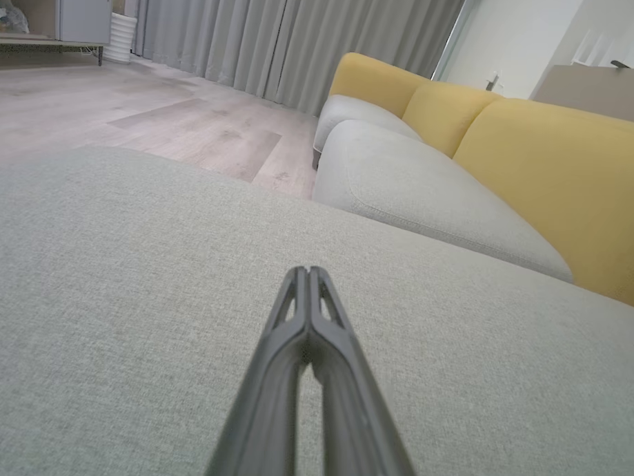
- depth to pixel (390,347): 24.7 centimetres.
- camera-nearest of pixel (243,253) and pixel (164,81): Pixel (243,253).
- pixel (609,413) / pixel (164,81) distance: 314.5 centimetres.
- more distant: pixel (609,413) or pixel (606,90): Pixel (606,90).
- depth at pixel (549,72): 163.1 centimetres.
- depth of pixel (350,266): 32.4 centimetres.
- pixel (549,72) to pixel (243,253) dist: 195.7 centimetres.
